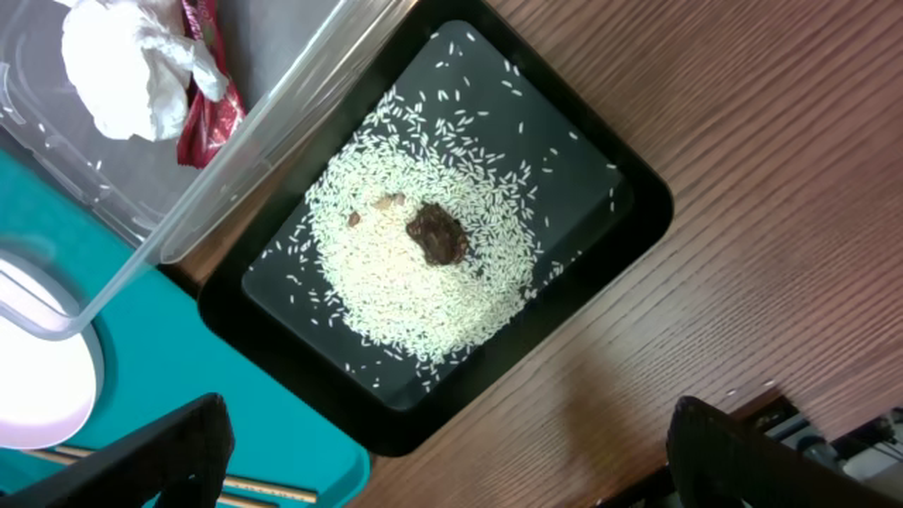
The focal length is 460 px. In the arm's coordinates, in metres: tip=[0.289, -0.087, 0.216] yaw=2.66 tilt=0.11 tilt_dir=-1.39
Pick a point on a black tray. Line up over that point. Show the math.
Black tray: pixel (387, 411)
Spot straight below the gripper: (471, 192)
Offset right in the picture ≈ -0.063 m
Offset up in the picture ≈ -0.179 m
Picture right, in the arm's axes = (cos(yaw), sin(yaw)) = (cos(2.66), sin(2.66)) = (-0.886, 0.463)
Picture up, in the arm's axes = (-sin(yaw), cos(yaw)) = (-0.463, -0.886)
Move = offset right × picture right + offset up × picture up = -0.063 × (-0.886, 0.463) + (-0.179) × (-0.463, -0.886) = (0.139, 0.129) m
Goal = tip + move = (0.289, -0.087) + (0.139, 0.129) = (0.428, 0.042) m
Distance to move = √(0.139² + 0.129²) = 0.190 m
Lined up before the move (within 0.02 m)? 0.190 ≥ 0.02, so no
